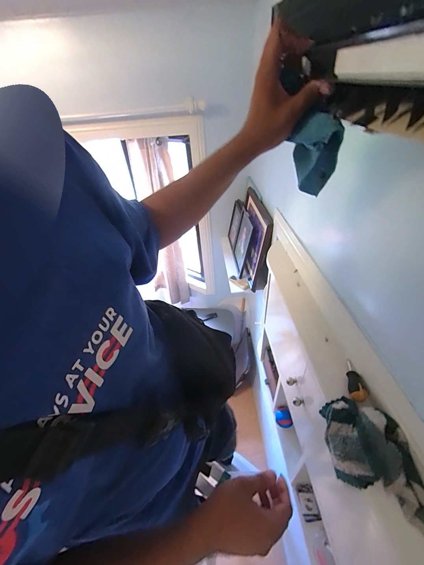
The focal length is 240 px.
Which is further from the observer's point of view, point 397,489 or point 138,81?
point 138,81

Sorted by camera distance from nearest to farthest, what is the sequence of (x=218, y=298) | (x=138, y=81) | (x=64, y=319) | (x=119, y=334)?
(x=64, y=319), (x=119, y=334), (x=138, y=81), (x=218, y=298)

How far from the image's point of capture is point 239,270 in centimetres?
152.6

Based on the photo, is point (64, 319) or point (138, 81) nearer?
point (64, 319)

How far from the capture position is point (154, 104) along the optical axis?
1.356m

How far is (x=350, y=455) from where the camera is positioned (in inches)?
16.54

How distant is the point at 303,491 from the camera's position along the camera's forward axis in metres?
0.834

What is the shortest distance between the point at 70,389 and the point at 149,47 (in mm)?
1583

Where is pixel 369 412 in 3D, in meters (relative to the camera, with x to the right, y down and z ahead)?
(0.292, 0.242, 0.444)

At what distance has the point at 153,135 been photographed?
142.5 cm

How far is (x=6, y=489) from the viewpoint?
0.559ft

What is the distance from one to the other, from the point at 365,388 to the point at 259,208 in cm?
98.9

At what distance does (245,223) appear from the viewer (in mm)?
1387

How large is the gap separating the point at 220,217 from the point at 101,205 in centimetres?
162.3

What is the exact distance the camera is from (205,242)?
197.6cm

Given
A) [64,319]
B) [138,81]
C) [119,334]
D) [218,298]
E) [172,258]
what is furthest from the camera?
[218,298]

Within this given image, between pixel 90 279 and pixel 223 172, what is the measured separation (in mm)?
286

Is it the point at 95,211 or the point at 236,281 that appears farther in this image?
the point at 236,281

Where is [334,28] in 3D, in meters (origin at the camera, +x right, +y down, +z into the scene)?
(0.161, -0.334, 0.314)

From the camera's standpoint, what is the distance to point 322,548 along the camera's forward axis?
0.735 metres

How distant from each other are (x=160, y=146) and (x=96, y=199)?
5.223 feet

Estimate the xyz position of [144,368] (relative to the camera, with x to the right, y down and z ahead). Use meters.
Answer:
(-0.084, 0.108, 0.298)

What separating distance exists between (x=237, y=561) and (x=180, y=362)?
1964 mm
